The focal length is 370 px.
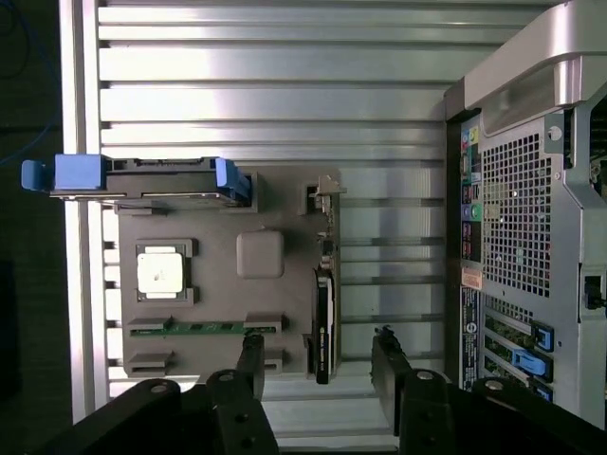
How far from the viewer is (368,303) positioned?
1.255 feet

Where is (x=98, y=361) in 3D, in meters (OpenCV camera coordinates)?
(-0.208, 0.132, 0.376)

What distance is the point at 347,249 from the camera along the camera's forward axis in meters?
0.38

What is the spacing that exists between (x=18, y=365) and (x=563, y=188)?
158.0cm

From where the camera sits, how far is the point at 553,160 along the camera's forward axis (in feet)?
0.77

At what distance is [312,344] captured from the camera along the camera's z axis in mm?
355

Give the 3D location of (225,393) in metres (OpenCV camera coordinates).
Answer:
(-0.020, 0.041, 0.095)

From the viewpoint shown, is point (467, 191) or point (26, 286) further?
point (26, 286)

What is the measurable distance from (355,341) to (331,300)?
0.11 metres

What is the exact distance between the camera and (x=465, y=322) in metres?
0.37

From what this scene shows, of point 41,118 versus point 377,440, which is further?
point 41,118

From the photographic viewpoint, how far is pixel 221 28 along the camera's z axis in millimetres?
369

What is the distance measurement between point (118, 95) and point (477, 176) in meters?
0.35

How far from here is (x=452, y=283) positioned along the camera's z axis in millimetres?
368

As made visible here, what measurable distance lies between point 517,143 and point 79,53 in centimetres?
41.1

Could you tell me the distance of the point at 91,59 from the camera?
36.7 centimetres

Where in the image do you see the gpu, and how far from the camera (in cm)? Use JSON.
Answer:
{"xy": [322, 313], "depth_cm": 29.9}

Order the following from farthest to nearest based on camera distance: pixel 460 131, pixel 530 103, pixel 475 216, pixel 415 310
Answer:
pixel 415 310 > pixel 460 131 > pixel 475 216 > pixel 530 103
